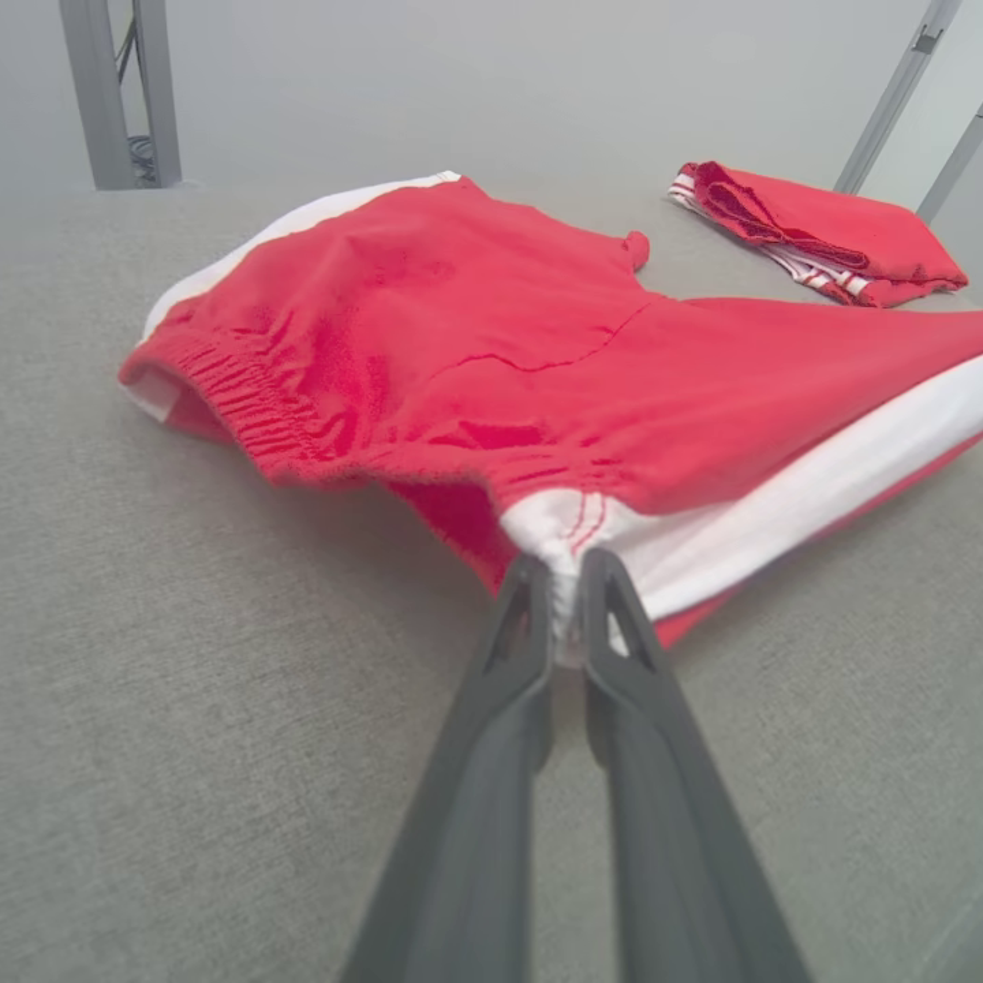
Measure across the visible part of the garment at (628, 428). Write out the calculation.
True size ≈ 24.2 cm
Edges: (145, 330), (906, 485)
Size in the image = √((906 − 145)² + (485 − 330)²) = 777 px
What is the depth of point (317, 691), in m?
0.18
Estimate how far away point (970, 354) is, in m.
0.26
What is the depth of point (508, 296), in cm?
29.1
